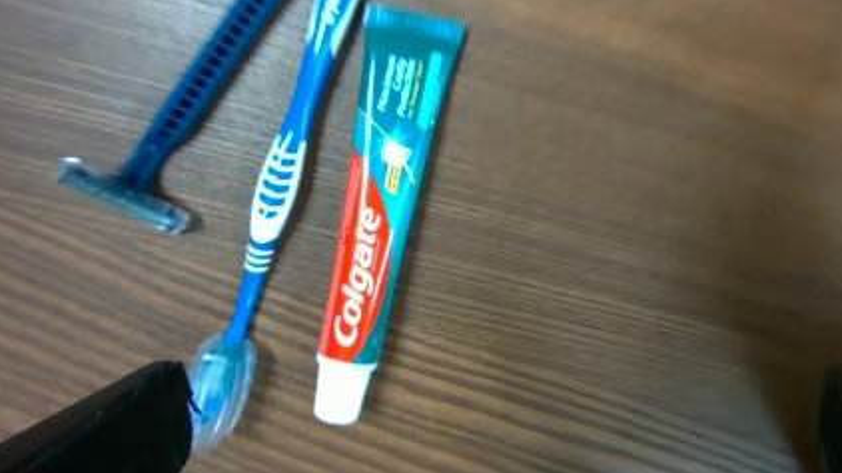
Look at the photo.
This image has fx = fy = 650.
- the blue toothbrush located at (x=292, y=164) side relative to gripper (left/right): left
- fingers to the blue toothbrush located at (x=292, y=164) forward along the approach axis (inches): 5.1
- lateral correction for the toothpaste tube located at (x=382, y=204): left
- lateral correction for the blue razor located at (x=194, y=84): left
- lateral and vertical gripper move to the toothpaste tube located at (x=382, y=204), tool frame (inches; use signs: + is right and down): (-1.6, 1.4)
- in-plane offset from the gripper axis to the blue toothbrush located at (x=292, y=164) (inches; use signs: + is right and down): (-2.9, 1.0)
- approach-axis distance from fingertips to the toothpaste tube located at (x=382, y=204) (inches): 4.7
